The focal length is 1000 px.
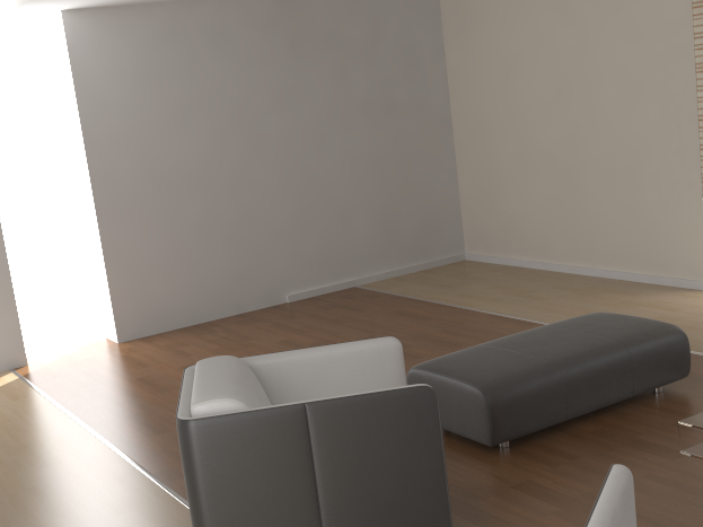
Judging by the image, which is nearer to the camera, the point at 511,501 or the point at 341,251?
the point at 511,501

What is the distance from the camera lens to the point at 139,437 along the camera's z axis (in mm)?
5345

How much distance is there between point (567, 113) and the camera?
7.90 metres

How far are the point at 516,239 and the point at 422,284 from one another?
945 millimetres

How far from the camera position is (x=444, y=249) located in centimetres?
922

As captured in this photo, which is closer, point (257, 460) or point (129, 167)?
point (257, 460)

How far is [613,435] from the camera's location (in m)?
4.59

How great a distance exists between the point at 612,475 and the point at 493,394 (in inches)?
75.0

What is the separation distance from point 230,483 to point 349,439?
437 millimetres

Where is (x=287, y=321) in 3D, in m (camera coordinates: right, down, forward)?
(-0.50, 0.45, 7.71)

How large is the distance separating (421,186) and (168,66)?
8.43ft

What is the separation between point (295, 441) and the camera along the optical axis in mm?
3438

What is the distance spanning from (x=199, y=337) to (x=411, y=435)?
4246 mm

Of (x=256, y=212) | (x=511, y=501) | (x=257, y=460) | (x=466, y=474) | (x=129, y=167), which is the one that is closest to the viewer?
(x=257, y=460)

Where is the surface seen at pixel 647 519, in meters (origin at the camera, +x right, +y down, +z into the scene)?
(1.09, 0.95, 3.72)

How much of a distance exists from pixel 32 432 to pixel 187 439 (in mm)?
2612

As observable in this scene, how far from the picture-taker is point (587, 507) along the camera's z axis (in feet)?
12.7

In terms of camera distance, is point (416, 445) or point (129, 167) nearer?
point (416, 445)

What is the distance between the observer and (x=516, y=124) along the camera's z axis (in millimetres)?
8422

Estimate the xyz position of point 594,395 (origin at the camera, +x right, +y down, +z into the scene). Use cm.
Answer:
(113, 62, 472)

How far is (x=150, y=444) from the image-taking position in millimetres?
5215

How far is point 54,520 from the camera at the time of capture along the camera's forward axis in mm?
4342

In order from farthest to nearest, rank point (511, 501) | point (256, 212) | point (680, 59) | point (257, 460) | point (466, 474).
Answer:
1. point (256, 212)
2. point (680, 59)
3. point (466, 474)
4. point (511, 501)
5. point (257, 460)
